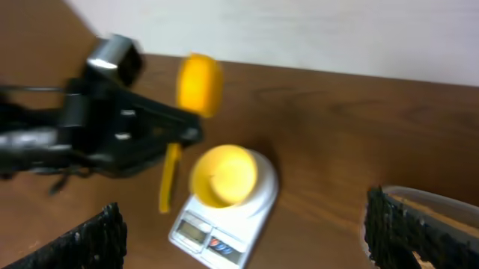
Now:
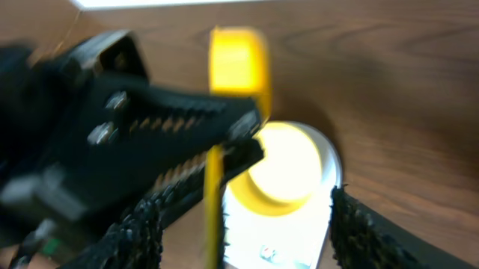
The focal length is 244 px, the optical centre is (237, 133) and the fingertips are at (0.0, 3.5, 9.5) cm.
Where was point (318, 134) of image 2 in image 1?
[262, 159]
